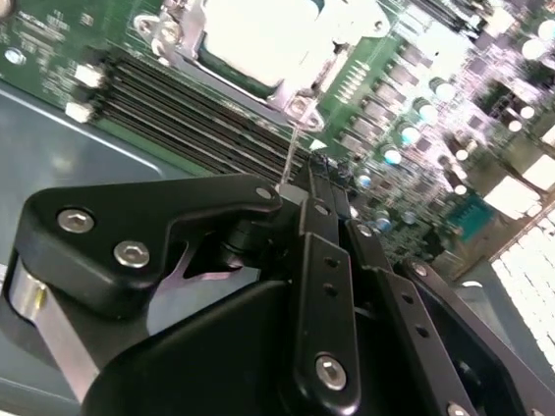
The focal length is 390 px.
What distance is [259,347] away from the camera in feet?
0.231

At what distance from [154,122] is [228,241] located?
12.8 centimetres

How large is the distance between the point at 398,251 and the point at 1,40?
9.72 inches

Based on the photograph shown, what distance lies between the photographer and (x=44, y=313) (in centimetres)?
7.3

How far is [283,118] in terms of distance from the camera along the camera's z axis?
0.669 feet

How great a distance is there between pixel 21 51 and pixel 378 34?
0.574 ft

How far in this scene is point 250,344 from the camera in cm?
7.0

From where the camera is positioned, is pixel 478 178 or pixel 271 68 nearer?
pixel 271 68

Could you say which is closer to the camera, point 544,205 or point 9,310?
point 9,310

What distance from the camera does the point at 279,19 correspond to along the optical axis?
0.173 m

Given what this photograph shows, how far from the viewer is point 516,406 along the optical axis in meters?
0.077

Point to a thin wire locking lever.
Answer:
(291, 146)

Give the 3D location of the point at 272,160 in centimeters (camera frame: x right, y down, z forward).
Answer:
(-0.3, -2.7, 21.8)

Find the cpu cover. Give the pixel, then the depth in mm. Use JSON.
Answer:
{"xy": [355, 34], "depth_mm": 178}

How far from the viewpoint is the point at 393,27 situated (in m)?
0.178

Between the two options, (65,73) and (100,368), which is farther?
(65,73)

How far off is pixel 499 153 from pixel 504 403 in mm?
163

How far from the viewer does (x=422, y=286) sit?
4.26 inches

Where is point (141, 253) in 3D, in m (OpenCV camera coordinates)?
(-0.025, 0.008, 0.073)
